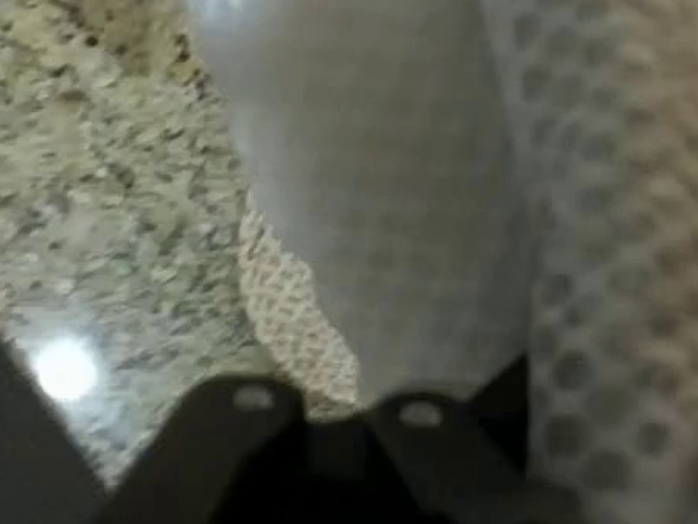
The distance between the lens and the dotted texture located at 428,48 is 15.7 cm.
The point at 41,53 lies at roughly 63.2 cm from the camera.
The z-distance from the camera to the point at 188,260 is 75.6 cm.
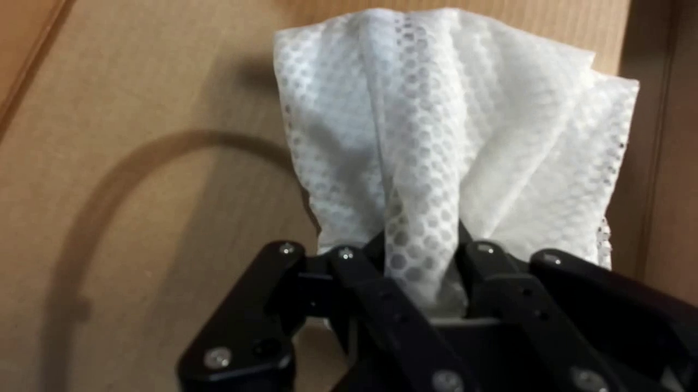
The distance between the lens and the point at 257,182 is 19.1 cm.
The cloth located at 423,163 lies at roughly 13.4 cm from the camera.
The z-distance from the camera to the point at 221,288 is 18.1 cm.
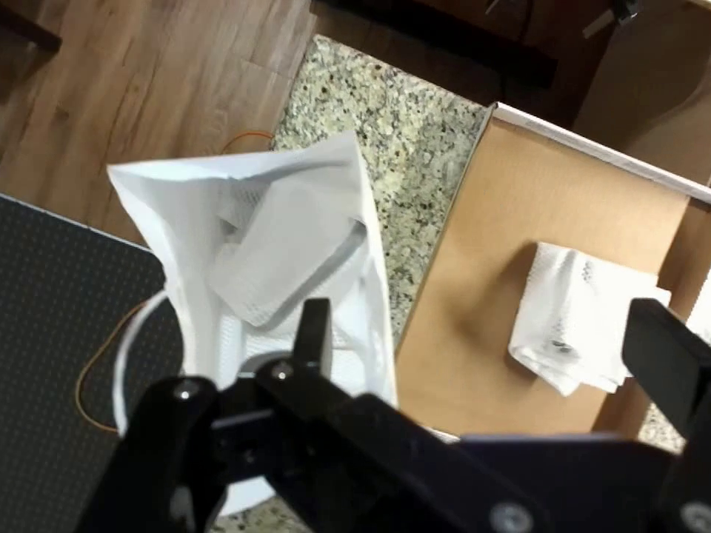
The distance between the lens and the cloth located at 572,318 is 60.2 cm.
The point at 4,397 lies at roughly 148.5 cm from the camera.
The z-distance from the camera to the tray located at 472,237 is 66.0 cm.
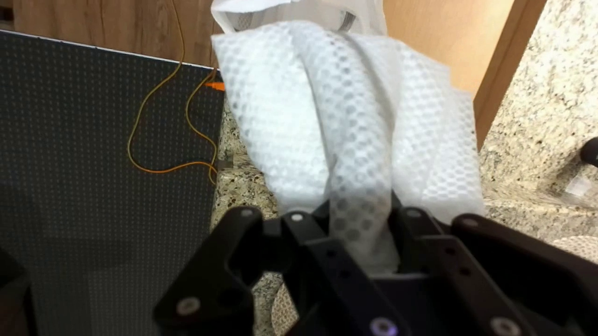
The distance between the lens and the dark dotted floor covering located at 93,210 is 156.3 cm.
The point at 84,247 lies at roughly 164.4 cm from the camera.
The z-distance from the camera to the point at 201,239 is 173.2 cm.
